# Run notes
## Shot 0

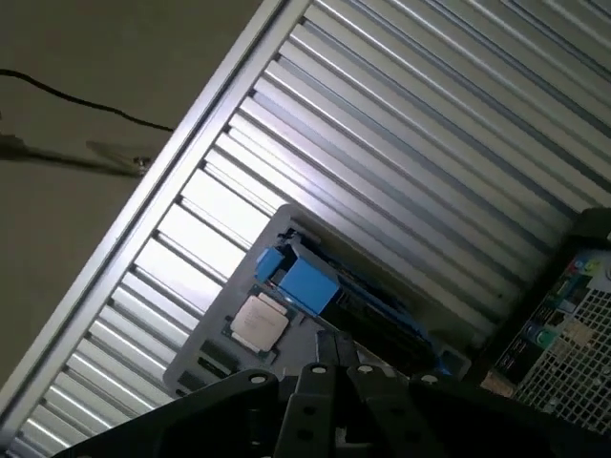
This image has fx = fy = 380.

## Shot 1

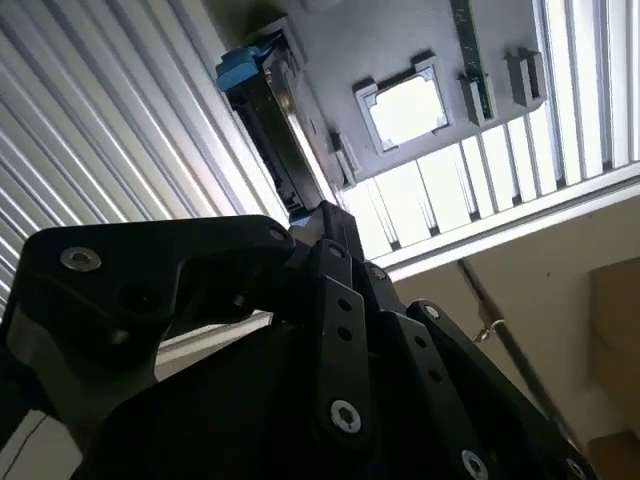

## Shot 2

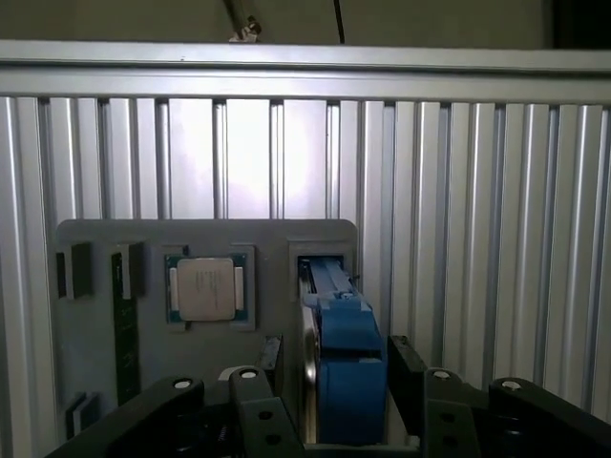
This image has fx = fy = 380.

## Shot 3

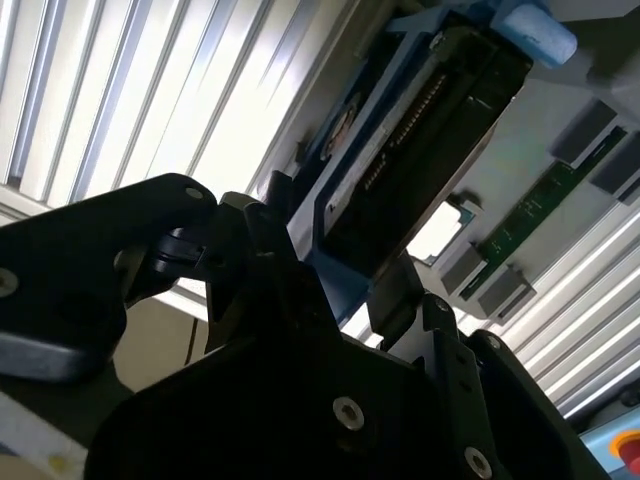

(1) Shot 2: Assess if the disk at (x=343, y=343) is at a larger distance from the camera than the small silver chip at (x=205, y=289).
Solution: No.
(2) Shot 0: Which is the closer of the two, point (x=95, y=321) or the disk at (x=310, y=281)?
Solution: The disk at (x=310, y=281).
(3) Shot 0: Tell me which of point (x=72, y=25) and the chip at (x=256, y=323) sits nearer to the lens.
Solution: The chip at (x=256, y=323).
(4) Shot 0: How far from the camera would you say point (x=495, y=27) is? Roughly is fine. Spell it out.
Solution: Three hundred thirty-eight millimetres.
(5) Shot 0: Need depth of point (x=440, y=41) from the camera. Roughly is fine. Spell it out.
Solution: Three hundred forty millimetres.
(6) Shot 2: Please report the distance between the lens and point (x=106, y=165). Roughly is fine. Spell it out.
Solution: Two hundred sixty-one millimetres.
